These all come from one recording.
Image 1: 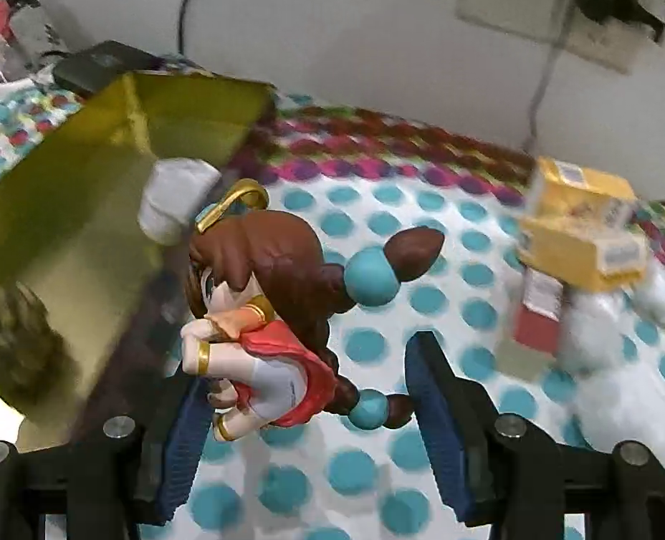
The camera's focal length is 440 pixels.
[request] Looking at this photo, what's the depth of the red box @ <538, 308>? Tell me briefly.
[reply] 23.4cm or so.
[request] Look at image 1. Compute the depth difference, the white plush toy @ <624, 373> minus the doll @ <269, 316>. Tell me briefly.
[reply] Roughly 9.9cm.
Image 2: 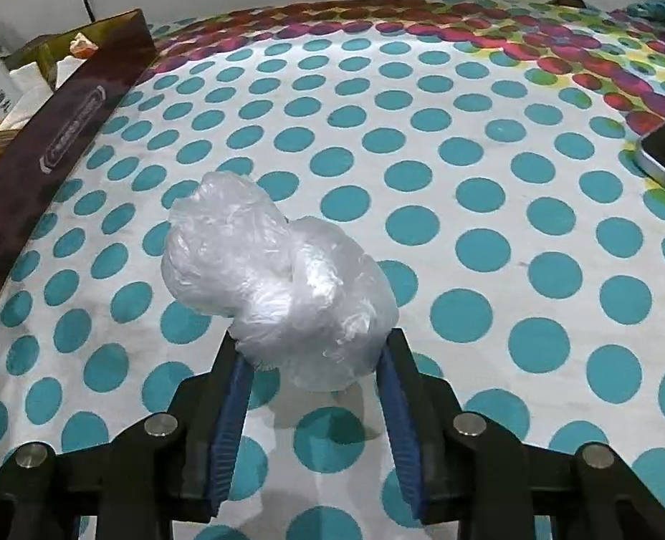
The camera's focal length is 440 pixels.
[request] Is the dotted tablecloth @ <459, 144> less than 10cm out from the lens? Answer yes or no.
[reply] No.
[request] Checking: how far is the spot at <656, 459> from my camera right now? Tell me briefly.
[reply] I'd say 11.5cm.
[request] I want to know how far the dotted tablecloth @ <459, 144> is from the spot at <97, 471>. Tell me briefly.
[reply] Estimated: 22.5cm.
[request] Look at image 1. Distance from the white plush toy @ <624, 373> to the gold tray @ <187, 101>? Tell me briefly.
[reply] Just about 39.6cm.
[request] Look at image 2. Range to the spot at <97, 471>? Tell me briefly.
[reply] 7.0cm or so.
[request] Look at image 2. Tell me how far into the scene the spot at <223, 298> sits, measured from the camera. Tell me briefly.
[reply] The depth is 11.0cm.
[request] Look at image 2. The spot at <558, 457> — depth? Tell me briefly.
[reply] Roughly 7.5cm from the viewpoint.
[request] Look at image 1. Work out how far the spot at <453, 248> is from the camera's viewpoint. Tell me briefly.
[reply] Approximately 30.5cm.
